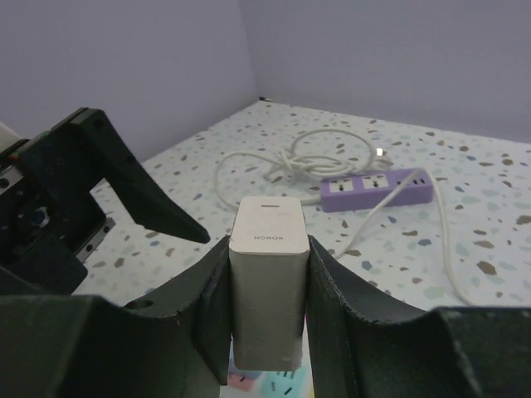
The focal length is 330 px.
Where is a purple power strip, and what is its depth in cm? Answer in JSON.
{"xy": [353, 192], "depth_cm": 46.7}
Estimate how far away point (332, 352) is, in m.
0.08
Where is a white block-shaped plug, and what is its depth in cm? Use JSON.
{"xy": [268, 245], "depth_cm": 11.5}
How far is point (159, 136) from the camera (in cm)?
83.4
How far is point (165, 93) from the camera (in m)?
0.81
